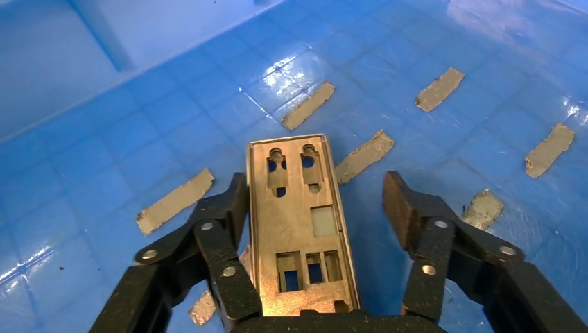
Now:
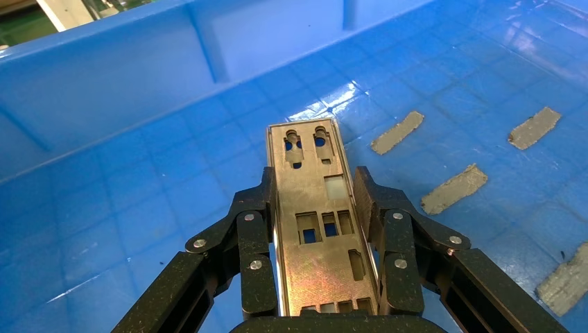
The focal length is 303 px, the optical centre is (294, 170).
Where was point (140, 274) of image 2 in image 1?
[39, 284]
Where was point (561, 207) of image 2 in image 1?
[460, 163]
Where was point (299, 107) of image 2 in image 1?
[212, 91]
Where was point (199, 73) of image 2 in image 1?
[97, 63]
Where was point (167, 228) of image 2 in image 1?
[69, 231]
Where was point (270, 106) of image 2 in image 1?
[181, 91]
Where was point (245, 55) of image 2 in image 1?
[148, 39]
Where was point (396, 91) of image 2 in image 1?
[309, 64]
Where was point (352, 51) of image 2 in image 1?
[266, 26]
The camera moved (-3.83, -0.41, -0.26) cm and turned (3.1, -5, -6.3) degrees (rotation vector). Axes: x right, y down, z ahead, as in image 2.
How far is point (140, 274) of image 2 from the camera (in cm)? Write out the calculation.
In image 1: (39, 284)
Lens distortion: small
Without the rotation = (39, 284) rotated by (-3.1, 5, 6.3) degrees = (66, 268)
Parallax in x = 66 - 140 = -74 px
Pixels from centre = 66 - 294 = -228 px
Depth = (focal length * move right - pixels from centre * move ahead) / parallax = (303 * (-3.83) - (-228) * (-0.26)) / (-74) = (-1160.49 - 59.28) / (-74) = -1219.77 / (-74) = 16.5 cm
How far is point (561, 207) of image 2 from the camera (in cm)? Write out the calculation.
In image 1: (460, 163)
Lens distortion: small
Without the rotation = (460, 163) rotated by (-3.1, 5, 6.3) degrees = (495, 200)
Parallax in x = 495 - 561 = -66 px
Pixels from centre = 495 - 294 = 201 px
Depth = (focal length * move right - pixels from centre * move ahead) / parallax = (303 * (-3.83) - 201 * (-0.26)) / (-66) = (-1160.49 - (-52.26)) / (-66) = -1108.23 / (-66) = 16.8 cm
